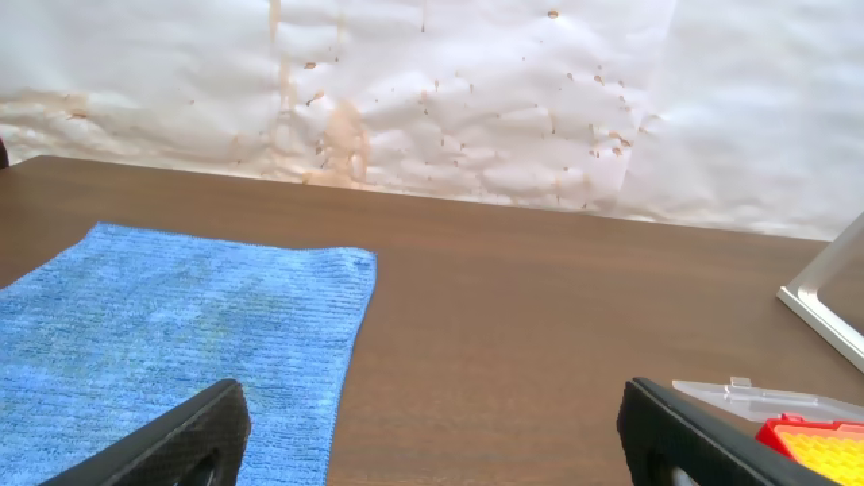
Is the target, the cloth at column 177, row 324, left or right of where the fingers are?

left

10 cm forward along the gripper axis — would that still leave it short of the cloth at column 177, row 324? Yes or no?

Yes

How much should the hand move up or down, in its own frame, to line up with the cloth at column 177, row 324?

Down: 13.5 cm

